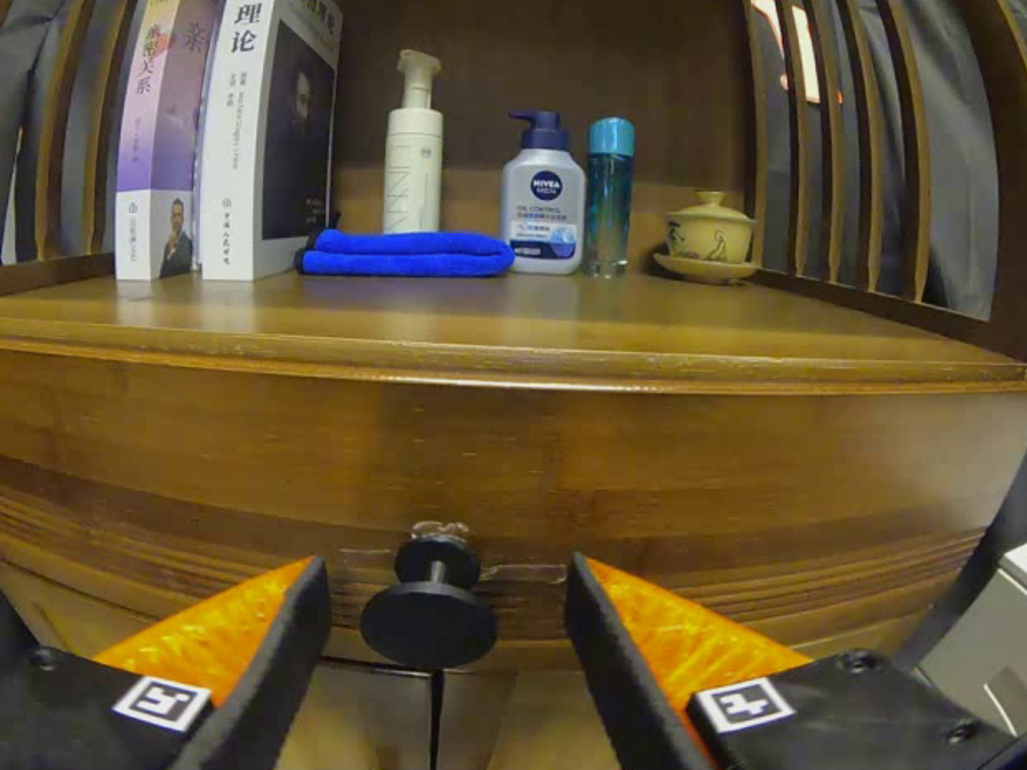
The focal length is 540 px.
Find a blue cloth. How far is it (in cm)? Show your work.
Location: (406, 253)
Edge pixels: (305, 251), (513, 256)
Apparent size = √((513 - 305)² + (256 - 251)²) = 208 px
Real size ≈ 13.5 cm
Depth = focal length × real size / apparent size = 540 × 13.5 / 208 = 35.0 cm
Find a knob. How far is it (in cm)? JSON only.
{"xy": [429, 623], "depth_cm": 11.9}
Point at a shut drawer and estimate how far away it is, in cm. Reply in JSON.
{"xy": [468, 473], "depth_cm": 16.0}
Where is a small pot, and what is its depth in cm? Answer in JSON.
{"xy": [710, 230], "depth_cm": 38.4}
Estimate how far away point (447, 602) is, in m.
0.118
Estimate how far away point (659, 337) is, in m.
0.185
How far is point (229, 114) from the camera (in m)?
0.270
